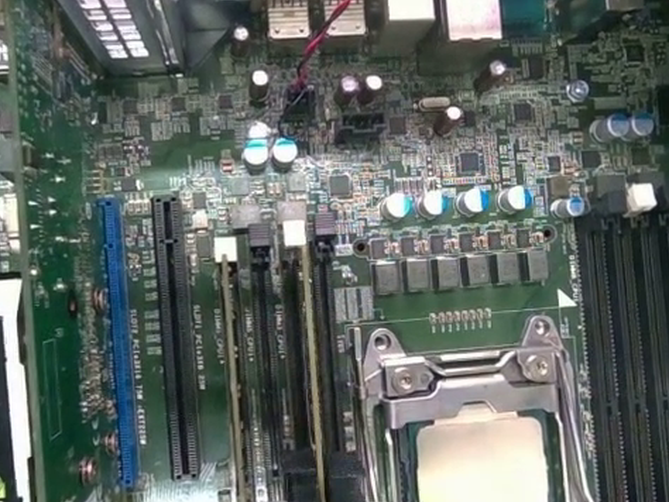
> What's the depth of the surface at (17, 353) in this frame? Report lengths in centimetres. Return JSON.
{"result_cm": 10.7}
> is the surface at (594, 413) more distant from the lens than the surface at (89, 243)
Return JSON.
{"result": true}
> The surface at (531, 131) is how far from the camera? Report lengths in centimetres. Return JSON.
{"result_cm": 20.2}
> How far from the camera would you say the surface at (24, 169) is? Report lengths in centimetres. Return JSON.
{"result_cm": 10.8}
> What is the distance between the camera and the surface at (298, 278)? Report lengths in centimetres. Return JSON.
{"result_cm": 17.8}
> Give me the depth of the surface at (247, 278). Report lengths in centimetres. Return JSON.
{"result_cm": 18.2}
